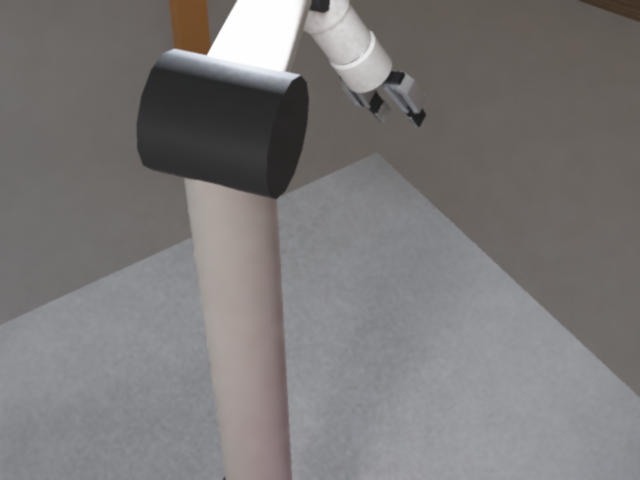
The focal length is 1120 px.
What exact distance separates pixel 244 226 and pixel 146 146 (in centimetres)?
9.1

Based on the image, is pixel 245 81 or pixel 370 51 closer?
pixel 245 81

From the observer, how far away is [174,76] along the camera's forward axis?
696 mm

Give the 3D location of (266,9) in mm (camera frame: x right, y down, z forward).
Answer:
(-42, -180, 869)

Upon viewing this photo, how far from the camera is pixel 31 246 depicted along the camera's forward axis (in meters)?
2.65

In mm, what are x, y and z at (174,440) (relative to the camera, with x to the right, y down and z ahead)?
(-182, 251, 1396)

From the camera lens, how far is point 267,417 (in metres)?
0.93

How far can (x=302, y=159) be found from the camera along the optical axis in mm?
2866

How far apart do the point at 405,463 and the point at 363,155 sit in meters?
1.58

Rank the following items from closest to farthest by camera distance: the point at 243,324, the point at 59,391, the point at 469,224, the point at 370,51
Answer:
the point at 243,324
the point at 370,51
the point at 59,391
the point at 469,224

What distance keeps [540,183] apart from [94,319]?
1554 millimetres

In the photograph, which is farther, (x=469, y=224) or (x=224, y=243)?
(x=469, y=224)

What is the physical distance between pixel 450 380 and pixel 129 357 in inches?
16.79

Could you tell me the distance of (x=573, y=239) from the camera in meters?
2.67

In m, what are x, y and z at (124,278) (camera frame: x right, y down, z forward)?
(-0.278, 0.055, 1.587)

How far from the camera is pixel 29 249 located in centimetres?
264.4

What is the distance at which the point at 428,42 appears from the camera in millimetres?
3218

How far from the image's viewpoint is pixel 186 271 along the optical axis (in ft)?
5.24

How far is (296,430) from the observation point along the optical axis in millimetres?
1407

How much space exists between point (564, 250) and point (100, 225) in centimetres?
111.2

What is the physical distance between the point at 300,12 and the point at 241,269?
0.863ft

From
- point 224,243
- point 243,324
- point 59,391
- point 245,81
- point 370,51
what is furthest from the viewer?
point 59,391
